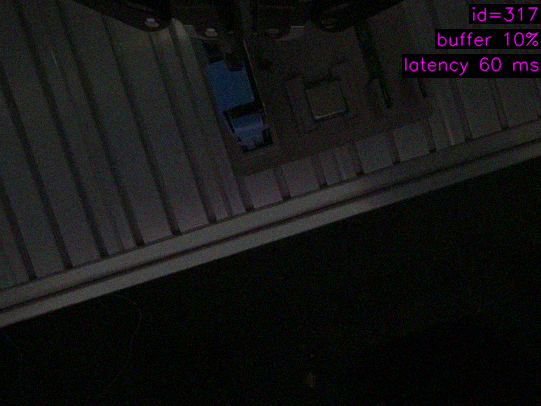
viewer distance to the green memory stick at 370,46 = 30.7 centimeters
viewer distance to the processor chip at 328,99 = 31.7 centimeters
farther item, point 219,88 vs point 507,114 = Point 507,114
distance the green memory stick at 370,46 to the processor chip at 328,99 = 6.0 centimeters
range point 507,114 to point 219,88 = 31.4 centimeters
